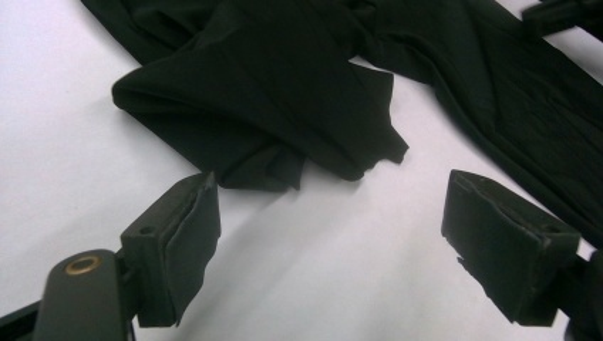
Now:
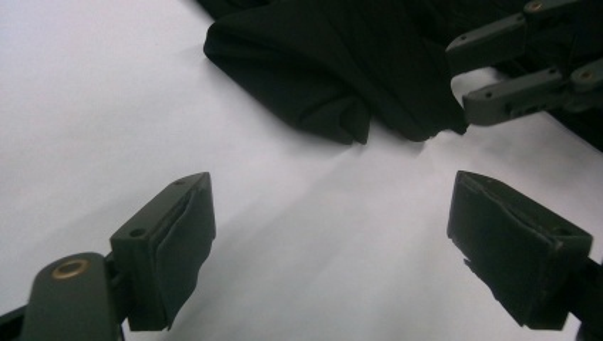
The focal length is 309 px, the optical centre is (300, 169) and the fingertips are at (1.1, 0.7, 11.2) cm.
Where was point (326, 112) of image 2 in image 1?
[252, 165]
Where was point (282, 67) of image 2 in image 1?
[205, 116]
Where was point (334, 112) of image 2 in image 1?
[262, 164]
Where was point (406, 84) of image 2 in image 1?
[338, 122]
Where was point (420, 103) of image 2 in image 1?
[354, 139]
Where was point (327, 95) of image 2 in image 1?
[252, 148]
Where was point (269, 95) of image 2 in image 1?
[192, 148]
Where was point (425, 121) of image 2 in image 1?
[361, 156]
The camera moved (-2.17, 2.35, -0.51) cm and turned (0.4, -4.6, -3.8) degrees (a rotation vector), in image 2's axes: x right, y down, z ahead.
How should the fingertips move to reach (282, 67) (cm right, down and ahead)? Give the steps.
Match in image 1: (205, 116)
Lens distortion: small
Corrected for the turn = (205, 116) rotated by (-0.4, 4.6, 3.8) degrees = (235, 114)
Shift in x = 235 - 282 = -47 px
Pixels from centre = 235 - 300 = -65 px
Depth = (focal length · move right - pixels from centre · move ahead) / shift = (309 · (-2.17) - (-65) · (-0.51)) / (-47) = (-670.53 - 33.15) / (-47) = -703.68 / (-47) = 15.0 cm
Right of the camera = (x - centre x) · depth / focal length = (282 - 300) · 15.0 / 309 = -0.9 cm
Down from the camera = (y - centre y) · depth / focal length = (67 - 169) · 15.0 / 309 = -5.0 cm
Offset = (right, down, depth) - fingertips = (-0.9, -5.0, 15.0) - (1.1, 0.7, 11.2) = (-2.0, -5.7, 3.8) cm
Between the fingers? no
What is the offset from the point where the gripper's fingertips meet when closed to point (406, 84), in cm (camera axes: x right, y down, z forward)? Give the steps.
Match in image 1: (338, 122)
Lens distortion: small
Corrected for the turn = (338, 122) rotated by (-0.4, 4.6, 3.8) degrees = (366, 127)
Shift in y = 127 - 84 = 43 px
Pixels from centre = 127 - 169 = -42 px
Depth = (focal length · move down - pixels from centre · move ahead) / shift = (309 · 2.35 - (-42) · (-0.51)) / 43 = (726.15 - 21.42) / 43 = 704.73 / 43 = 16.4 cm
Right of the camera = (x - centre x) · depth / focal length = (406 - 300) · 16.4 / 309 = 5.6 cm
Down from the camera = (y - centre y) · depth / focal length = (84 - 169) · 16.4 / 309 = -4.5 cm
Offset = (right, down, depth) - fingertips = (5.6, -4.5, 16.4) - (1.1, 0.7, 11.2) = (4.5, -5.2, 5.2) cm
Between the fingers? no
